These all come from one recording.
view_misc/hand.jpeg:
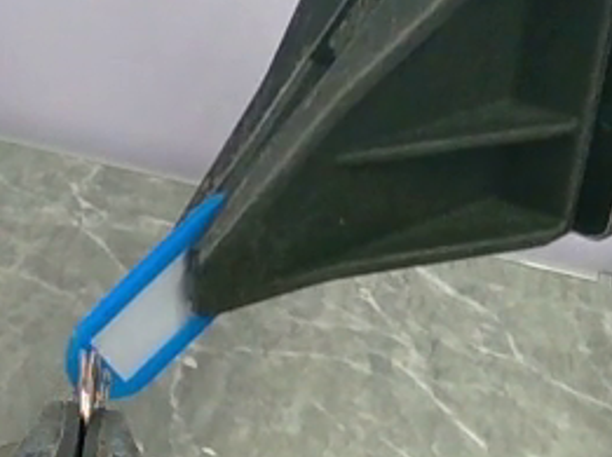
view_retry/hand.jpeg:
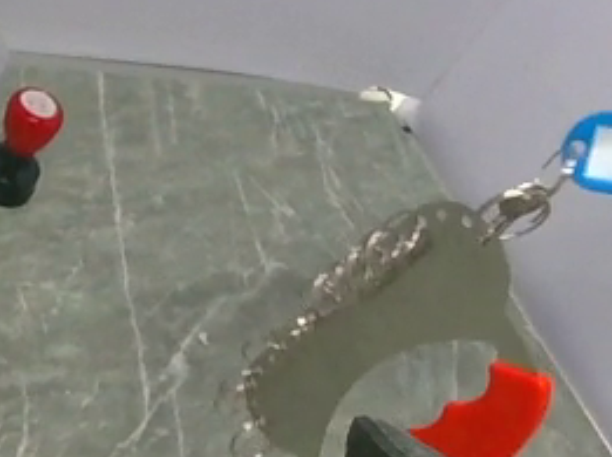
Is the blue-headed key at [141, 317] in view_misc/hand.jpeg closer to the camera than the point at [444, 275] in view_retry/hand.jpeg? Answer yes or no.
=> yes
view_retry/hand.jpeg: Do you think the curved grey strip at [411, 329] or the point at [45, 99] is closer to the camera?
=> the curved grey strip at [411, 329]
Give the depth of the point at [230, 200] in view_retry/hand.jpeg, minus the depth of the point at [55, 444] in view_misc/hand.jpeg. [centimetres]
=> 59.9 centimeters
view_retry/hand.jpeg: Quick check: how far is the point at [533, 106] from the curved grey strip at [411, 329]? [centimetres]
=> 63.0 centimeters
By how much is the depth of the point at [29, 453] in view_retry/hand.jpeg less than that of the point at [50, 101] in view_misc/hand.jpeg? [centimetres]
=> 34.5 centimeters
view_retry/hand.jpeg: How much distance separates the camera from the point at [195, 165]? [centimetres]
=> 72.0 centimeters
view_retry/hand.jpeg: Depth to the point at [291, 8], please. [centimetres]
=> 82.0 centimeters
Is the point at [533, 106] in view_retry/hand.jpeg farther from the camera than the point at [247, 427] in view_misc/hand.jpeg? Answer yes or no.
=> yes
